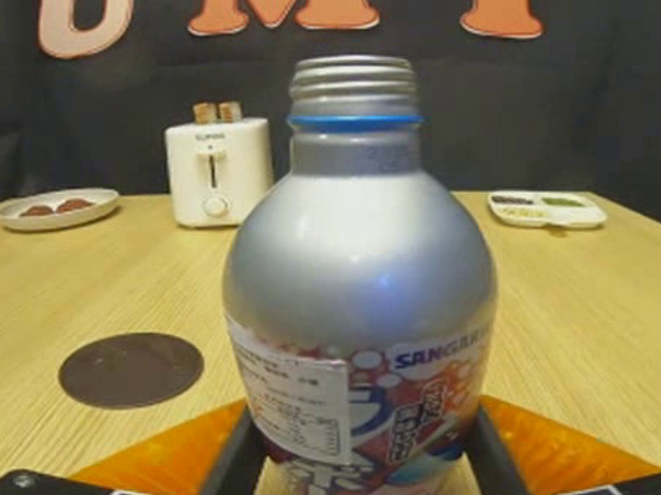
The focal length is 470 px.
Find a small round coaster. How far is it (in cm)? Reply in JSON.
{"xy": [125, 370], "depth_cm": 27.4}
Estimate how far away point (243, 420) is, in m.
0.133
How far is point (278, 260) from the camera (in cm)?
9.9
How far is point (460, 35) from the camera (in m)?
0.825
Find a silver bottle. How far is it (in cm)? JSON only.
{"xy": [360, 265], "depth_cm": 9.4}
